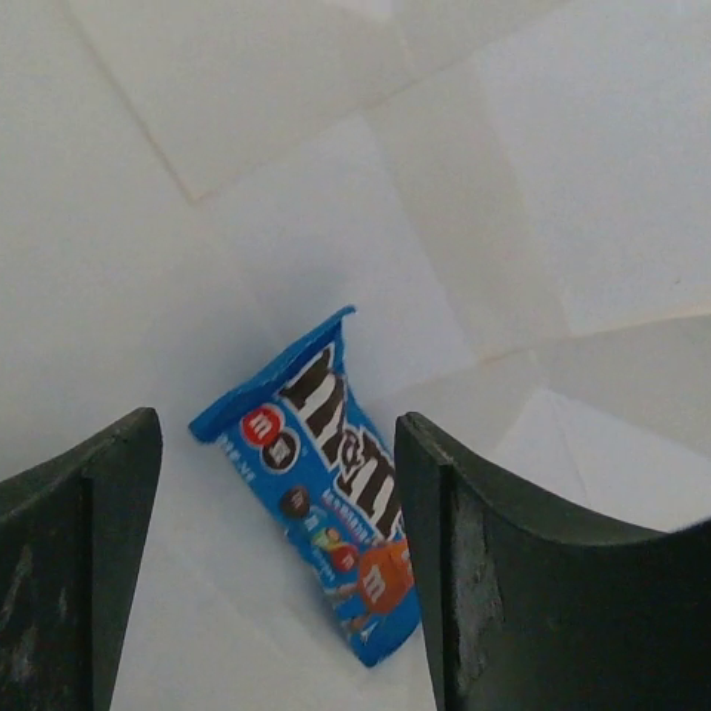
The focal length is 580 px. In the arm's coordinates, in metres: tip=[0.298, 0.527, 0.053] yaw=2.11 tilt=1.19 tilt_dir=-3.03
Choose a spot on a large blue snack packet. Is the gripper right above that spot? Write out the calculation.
Large blue snack packet: pixel (294, 430)
Where the gripper would land: (213, 417)
Error right in the picture ≈ 0.027 m
Error up in the picture ≈ -0.003 m
Picture right, in the arm's axes = (cos(yaw), sin(yaw)) = (cos(2.11), sin(2.11)) = (-0.513, 0.858)
Picture up, in the arm's axes = (-sin(yaw), cos(yaw)) = (-0.858, -0.513)
Move = error right * picture right + error up * picture up = 0.027 * (-0.513, 0.858) + (-0.003) * (-0.858, -0.513) = (-0.011, 0.025) m
Target = tip + move = (0.298, 0.527) + (-0.011, 0.025) = (0.287, 0.552) m
Distance to move = sqrt((-0.011)^2 + 0.025^2) = 0.027 m
Lined up (within 0.02 m)? 0.027 >= 0.02, so no
